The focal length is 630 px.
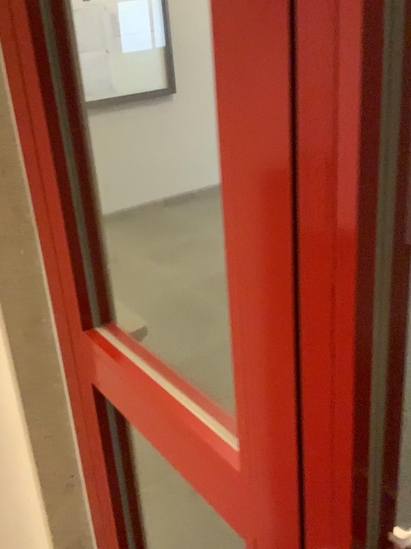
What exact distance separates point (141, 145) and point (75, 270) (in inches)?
16.2

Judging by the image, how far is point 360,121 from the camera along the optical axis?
41cm

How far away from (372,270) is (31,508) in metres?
1.16

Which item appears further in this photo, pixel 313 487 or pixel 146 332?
pixel 146 332

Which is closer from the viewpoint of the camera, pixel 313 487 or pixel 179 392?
pixel 313 487

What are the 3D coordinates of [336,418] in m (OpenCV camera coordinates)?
(0.10, 0.11, 0.50)

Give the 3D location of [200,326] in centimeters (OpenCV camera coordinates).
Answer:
(-1, 12, 147)

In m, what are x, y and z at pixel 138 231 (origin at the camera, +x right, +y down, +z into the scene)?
(-0.14, -0.09, 1.33)

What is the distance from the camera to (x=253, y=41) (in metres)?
0.44

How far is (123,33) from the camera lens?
1.18m

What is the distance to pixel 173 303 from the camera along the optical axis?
1434 mm

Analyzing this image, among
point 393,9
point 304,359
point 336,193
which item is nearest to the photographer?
point 393,9

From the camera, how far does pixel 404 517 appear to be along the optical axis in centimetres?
217

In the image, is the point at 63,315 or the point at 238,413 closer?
the point at 238,413

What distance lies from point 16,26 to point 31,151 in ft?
0.56

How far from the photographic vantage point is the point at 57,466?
1.22 meters

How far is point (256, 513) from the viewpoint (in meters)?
0.66

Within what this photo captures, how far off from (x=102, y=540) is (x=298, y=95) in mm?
1089

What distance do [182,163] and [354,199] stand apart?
3.03ft

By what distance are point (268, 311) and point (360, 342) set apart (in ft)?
0.24

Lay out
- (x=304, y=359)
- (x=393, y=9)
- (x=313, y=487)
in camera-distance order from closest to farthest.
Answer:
1. (x=393, y=9)
2. (x=304, y=359)
3. (x=313, y=487)

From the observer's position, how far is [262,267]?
496mm

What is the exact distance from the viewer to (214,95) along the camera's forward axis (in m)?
0.49
